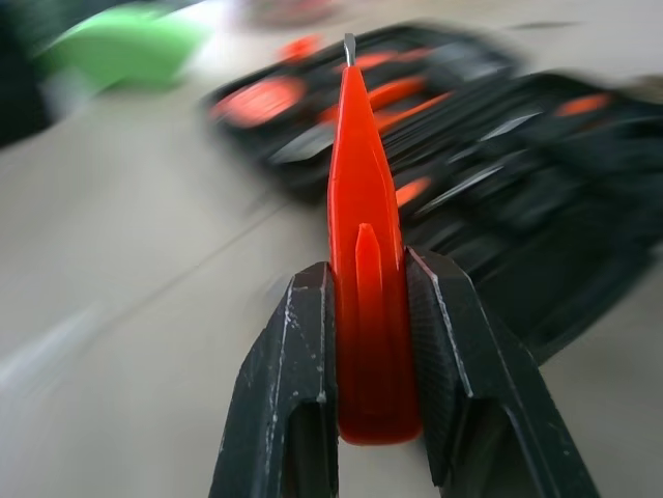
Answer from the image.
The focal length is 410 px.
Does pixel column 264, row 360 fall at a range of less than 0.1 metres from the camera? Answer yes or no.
Yes
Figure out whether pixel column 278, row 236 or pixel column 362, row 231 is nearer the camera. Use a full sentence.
Checking pixel column 362, row 231 against pixel column 278, row 236, the one with less depth is pixel column 362, row 231.
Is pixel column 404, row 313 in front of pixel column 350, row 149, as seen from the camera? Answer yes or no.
Yes
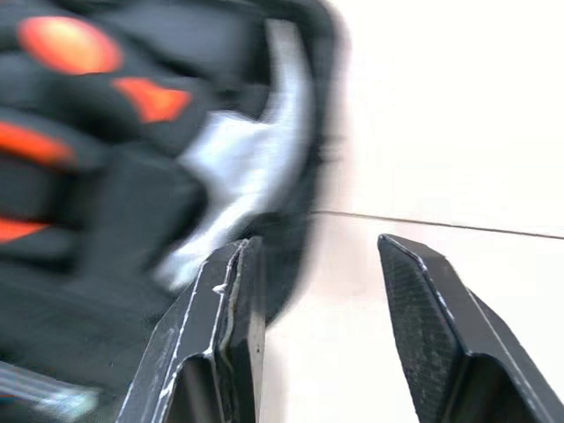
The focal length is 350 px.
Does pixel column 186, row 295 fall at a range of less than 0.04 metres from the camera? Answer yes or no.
No
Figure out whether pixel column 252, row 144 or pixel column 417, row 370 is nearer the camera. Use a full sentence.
Checking pixel column 417, row 370 against pixel column 252, row 144, the one with less depth is pixel column 417, row 370.
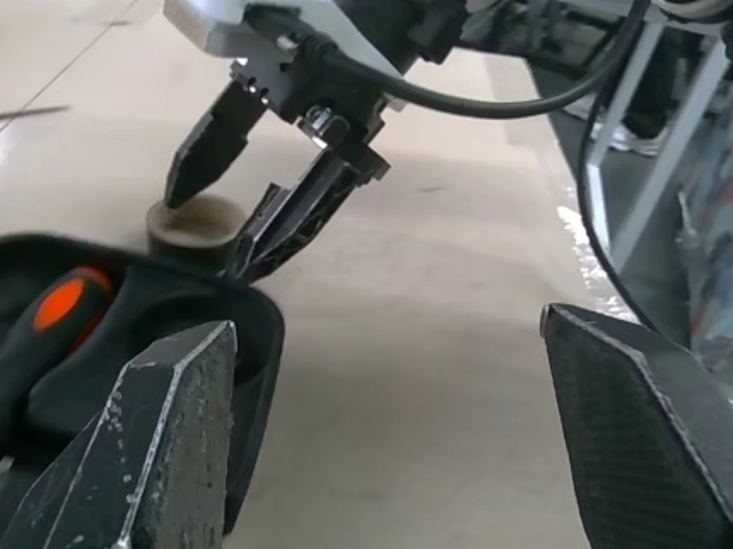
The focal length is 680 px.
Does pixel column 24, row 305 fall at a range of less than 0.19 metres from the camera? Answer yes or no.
No
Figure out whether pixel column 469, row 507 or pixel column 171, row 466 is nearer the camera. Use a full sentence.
Checking pixel column 171, row 466 against pixel column 469, row 507, the one with less depth is pixel column 171, row 466.
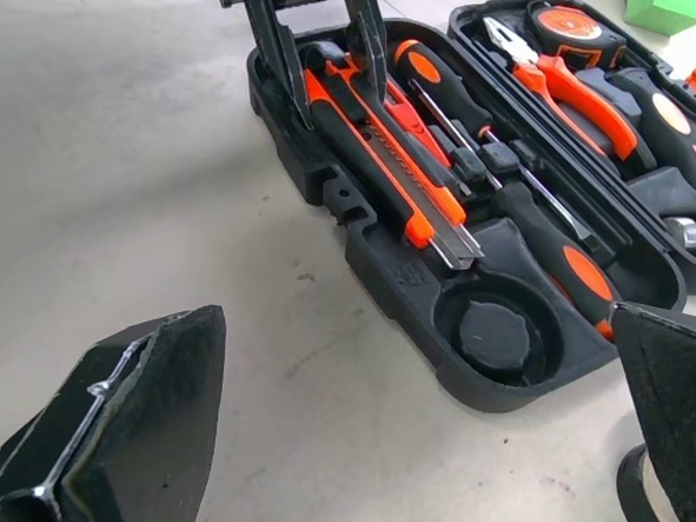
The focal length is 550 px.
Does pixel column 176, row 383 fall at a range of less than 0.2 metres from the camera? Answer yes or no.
Yes
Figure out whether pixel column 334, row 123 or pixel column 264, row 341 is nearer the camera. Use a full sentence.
Checking pixel column 264, row 341 against pixel column 334, row 123, the one with less depth is pixel column 264, row 341.
